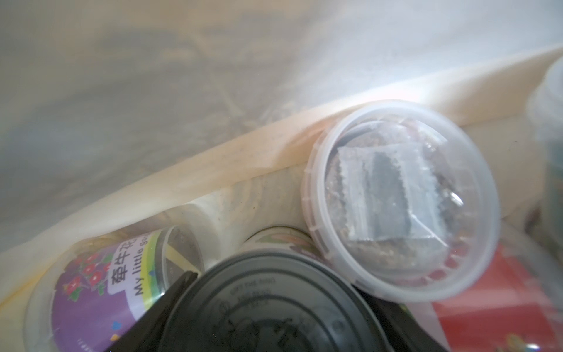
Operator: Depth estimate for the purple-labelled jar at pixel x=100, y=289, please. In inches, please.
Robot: Around 4.1 in.
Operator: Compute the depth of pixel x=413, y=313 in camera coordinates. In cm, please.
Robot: Around 9.4 cm.
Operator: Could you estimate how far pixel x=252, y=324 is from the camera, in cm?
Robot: Around 6.2 cm.
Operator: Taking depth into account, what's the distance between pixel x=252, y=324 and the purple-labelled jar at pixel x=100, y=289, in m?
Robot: Around 0.096 m.
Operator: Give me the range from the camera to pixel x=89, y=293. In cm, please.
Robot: Around 10.4 cm.
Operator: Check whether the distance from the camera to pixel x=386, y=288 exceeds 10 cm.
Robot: No.
